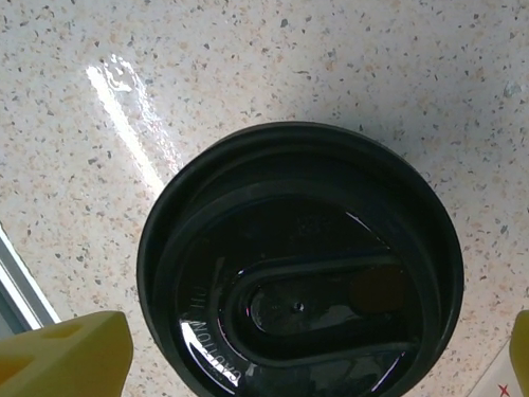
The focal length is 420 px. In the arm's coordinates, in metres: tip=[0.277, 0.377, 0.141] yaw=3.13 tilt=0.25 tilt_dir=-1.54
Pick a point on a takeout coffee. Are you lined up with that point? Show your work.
Takeout coffee: pixel (299, 282)
Where the gripper would land: (320, 306)
Gap right in the picture: about -0.004 m
Gap up in the picture: about 0.007 m
Picture right, in the arm's axes = (cos(yaw), sin(yaw)) = (cos(3.13), sin(3.13)) = (-1.000, 0.012)
Picture up, in the arm's axes = (-sin(yaw), cos(yaw)) = (-0.012, -1.000)
Move = gap right * picture right + gap up * picture up = -0.004 * (-1.000, 0.012) + 0.007 * (-0.012, -1.000) = (0.004, -0.007) m
New position = tip + move = (0.277, 0.377) + (0.004, -0.007) = (0.281, 0.370) m
Distance to move = sqrt(0.004^2 + (-0.007)^2) = 0.008 m
Lined up (within 0.02 m)? 0.008 < 0.02, so yes
